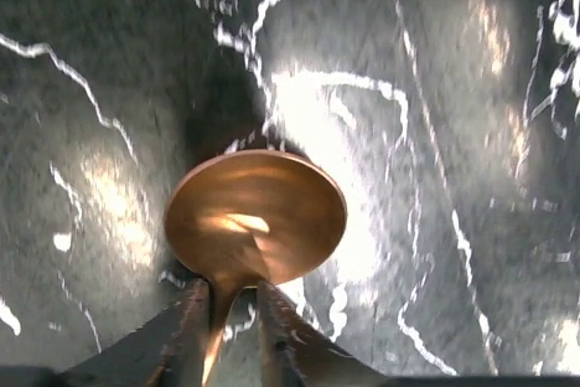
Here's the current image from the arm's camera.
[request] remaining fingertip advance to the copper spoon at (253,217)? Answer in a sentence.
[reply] Measured along the approach axis, the fingertips are short of the copper spoon at (253,217) by 1.2 cm.
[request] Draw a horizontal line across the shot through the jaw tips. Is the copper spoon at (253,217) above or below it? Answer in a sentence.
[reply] The copper spoon at (253,217) appears above the jaw tips in the shot.
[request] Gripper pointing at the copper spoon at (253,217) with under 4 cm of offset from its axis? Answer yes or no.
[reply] Yes.
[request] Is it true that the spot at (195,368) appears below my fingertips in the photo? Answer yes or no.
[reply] Yes.
